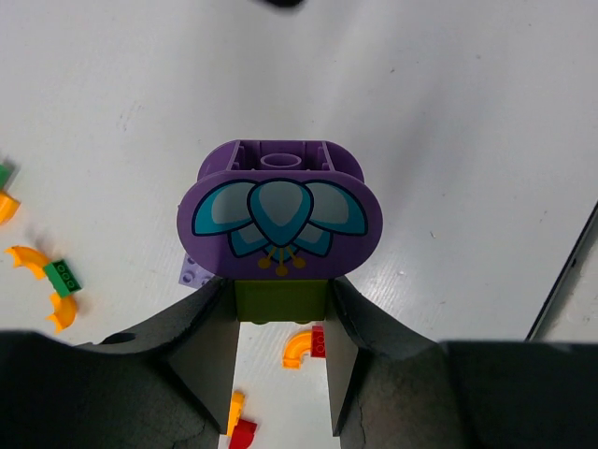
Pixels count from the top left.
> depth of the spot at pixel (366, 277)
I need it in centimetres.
31 centimeters.
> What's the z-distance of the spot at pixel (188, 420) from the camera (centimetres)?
8 centimeters.
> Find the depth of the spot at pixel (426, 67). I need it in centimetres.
29 centimeters.
